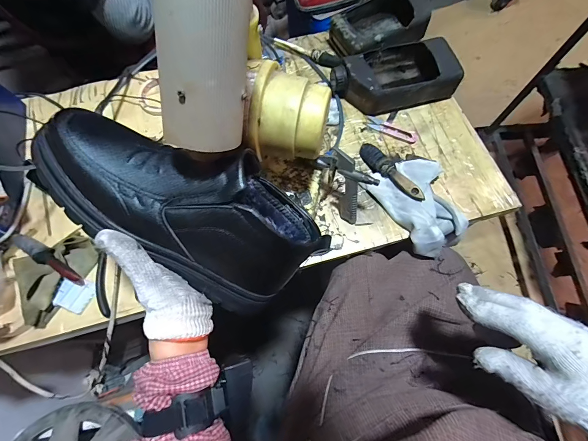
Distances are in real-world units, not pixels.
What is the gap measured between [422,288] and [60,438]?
0.665 m

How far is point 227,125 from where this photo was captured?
0.233m

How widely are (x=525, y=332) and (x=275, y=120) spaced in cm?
32.5

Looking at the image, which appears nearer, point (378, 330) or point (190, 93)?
point (190, 93)

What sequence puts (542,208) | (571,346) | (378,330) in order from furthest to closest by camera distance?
(542,208)
(378,330)
(571,346)

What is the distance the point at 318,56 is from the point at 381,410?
24.64 inches

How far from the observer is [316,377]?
1.379 feet

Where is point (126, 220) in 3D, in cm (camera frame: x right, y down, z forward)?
(-15.7, 0.0, 27.7)

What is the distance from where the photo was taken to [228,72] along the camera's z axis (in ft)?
0.704

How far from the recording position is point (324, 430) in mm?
371

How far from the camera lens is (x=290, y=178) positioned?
18.58 inches

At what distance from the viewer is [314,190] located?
1.516 ft

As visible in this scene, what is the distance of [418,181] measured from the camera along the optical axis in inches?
19.86

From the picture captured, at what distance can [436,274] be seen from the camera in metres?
0.508

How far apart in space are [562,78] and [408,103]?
0.536 m

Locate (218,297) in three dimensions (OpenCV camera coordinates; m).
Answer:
(-0.081, 0.084, 0.319)

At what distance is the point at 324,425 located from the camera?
37.5 centimetres

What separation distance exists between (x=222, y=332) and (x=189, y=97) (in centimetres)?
80.1

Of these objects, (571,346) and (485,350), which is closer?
(571,346)

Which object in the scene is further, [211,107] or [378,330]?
[378,330]

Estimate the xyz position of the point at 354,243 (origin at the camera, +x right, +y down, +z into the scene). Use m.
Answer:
(0.099, 0.037, 0.487)

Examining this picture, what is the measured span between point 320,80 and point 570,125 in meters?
0.638

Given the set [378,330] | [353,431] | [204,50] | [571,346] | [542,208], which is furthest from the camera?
[542,208]
